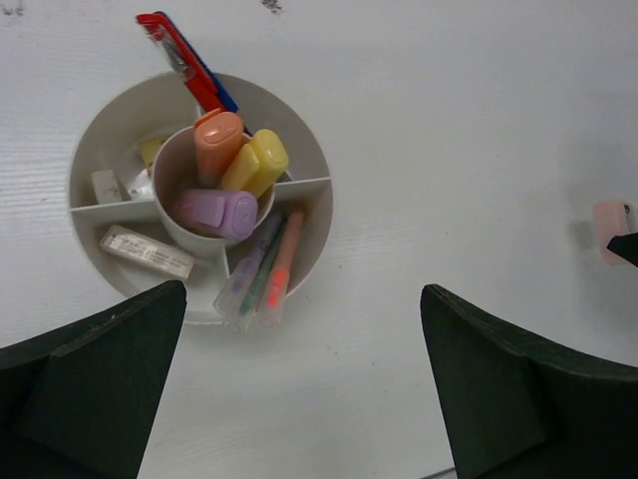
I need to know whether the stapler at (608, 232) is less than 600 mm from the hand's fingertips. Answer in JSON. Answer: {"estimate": true}
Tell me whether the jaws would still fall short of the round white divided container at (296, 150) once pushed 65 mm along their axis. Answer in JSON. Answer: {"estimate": true}
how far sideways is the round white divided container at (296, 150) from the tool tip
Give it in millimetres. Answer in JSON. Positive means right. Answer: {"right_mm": -7}
